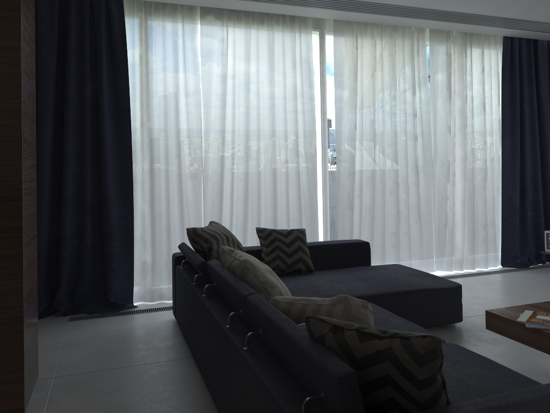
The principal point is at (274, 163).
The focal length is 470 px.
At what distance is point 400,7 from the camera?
4.26m

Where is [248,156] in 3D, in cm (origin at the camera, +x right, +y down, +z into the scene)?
(-24, -7, 432)

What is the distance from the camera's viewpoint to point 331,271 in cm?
369

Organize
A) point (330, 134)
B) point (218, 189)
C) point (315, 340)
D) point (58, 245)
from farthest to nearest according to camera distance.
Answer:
point (330, 134)
point (218, 189)
point (58, 245)
point (315, 340)

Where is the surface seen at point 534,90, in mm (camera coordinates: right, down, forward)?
(2930, -836, 5363)

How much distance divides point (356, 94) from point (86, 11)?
2.51 metres

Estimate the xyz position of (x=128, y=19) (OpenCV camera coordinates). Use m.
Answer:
(-1.25, -1.24, 4.06)

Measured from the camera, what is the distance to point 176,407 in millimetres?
2230

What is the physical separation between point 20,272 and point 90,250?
167 centimetres

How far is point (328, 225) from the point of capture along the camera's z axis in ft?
15.4

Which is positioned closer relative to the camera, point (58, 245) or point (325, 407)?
point (325, 407)

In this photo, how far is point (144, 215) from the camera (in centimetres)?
406

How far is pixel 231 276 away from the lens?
2259 mm

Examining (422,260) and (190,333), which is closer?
(190,333)

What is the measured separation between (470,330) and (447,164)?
2.14m

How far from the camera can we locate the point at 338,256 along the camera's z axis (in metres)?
3.90

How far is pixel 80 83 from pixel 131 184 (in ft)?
2.99

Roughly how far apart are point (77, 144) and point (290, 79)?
6.48ft

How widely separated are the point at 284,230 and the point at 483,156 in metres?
2.66

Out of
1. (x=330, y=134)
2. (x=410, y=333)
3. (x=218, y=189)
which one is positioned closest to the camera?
(x=410, y=333)

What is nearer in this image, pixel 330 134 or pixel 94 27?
pixel 94 27

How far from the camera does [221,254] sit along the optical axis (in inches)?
101

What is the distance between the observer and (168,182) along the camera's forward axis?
13.4ft
